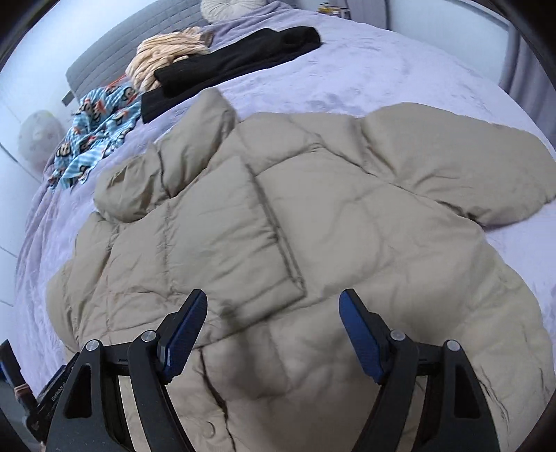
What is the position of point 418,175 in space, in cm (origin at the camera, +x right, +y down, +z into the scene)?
(11.6, -4.9, 13.6)

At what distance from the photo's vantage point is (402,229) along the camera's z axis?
129 millimetres

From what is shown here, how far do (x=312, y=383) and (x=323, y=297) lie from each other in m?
0.059

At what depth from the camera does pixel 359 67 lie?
0.921ft

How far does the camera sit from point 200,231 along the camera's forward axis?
6.65 inches

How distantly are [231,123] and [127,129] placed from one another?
392mm

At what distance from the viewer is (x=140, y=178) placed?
0.685 ft

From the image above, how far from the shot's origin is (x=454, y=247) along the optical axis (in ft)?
0.354

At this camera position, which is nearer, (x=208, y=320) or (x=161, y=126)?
(x=208, y=320)

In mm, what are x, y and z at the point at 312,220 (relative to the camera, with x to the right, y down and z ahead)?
(30, -12, 156)

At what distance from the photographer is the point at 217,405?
117 millimetres

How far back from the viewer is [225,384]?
0.124 meters

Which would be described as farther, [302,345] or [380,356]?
[302,345]

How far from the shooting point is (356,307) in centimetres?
8.9

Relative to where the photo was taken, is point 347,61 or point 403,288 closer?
point 403,288

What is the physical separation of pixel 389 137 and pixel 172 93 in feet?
1.524

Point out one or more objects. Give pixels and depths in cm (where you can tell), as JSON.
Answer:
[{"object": "black garment", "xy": [229, 62], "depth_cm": 38.2}, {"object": "blue monkey-print cloth", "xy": [97, 128]}, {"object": "peach striped cloth", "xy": [163, 52]}, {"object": "large beige puffer jacket", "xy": [295, 216], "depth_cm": 16.2}]

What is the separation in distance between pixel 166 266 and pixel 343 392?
16.5 cm
